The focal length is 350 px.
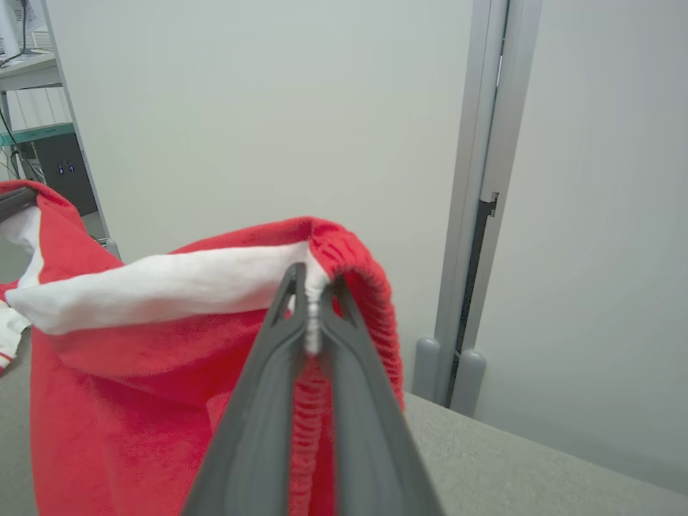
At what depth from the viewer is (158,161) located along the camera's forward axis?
719 mm

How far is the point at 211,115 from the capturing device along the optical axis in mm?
616

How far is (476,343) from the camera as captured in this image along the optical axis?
55.4 centimetres

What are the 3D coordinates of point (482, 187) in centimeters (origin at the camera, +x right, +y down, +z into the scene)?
(18.1, -9.3, 47.2)

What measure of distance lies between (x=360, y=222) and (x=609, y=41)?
1.173 feet

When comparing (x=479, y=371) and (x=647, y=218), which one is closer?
(x=647, y=218)

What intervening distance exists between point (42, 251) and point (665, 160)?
0.551 meters

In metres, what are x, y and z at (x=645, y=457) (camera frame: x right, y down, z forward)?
(0.420, 0.278, 0.497)

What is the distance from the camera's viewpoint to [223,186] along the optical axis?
66.3 cm

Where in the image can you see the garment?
[147, 358]

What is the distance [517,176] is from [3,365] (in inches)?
25.21

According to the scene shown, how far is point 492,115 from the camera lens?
437 millimetres

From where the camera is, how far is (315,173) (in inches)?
22.29

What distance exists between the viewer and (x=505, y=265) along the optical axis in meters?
0.493

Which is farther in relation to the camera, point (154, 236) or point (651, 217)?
point (154, 236)

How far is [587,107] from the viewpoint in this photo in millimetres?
394

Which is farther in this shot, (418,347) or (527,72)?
(418,347)

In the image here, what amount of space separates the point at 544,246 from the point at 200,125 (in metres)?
0.601
